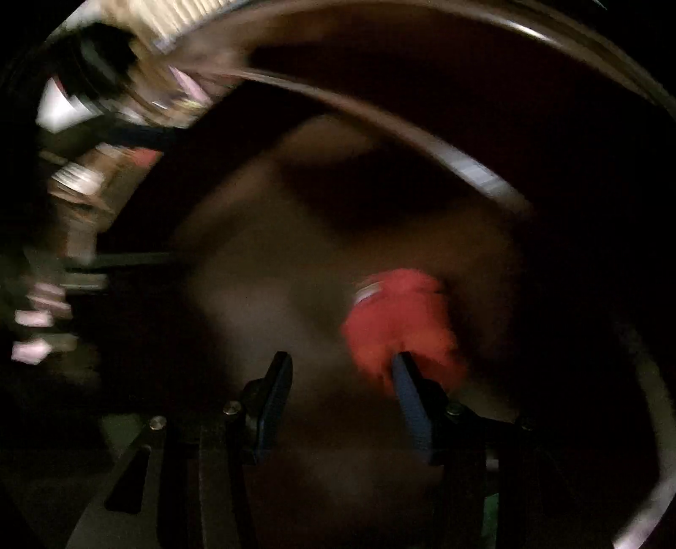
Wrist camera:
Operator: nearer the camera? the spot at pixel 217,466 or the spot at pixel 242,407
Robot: Closer: the spot at pixel 217,466
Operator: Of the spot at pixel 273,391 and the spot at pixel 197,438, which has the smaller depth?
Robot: The spot at pixel 197,438, by the look of it.
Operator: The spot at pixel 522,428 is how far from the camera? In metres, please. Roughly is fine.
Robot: I'd estimate 0.06 m.
